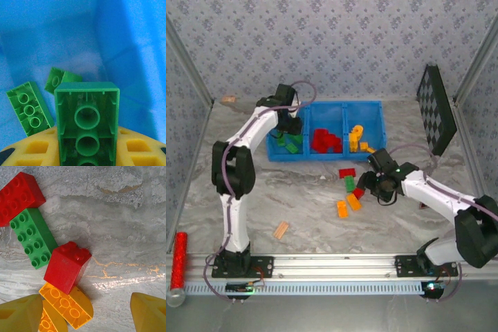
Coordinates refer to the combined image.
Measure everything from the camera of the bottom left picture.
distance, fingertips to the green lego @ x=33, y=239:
9.2 cm
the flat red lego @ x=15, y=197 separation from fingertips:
12.7 cm
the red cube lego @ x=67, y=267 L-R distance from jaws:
1.8 cm to the left
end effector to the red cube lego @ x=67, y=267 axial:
3.9 cm
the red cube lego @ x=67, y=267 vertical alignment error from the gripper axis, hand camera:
0.2 cm up
